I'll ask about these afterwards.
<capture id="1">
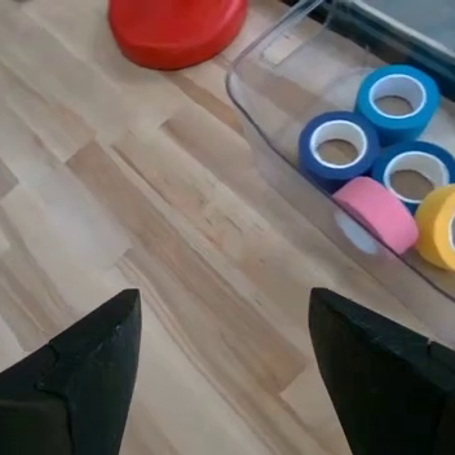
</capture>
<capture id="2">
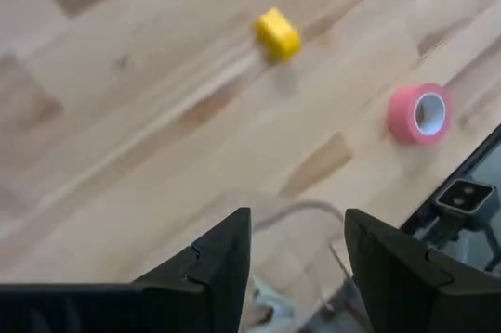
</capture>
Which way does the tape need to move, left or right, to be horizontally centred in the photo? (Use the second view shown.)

Left.

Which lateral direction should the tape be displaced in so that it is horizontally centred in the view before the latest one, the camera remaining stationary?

Left.

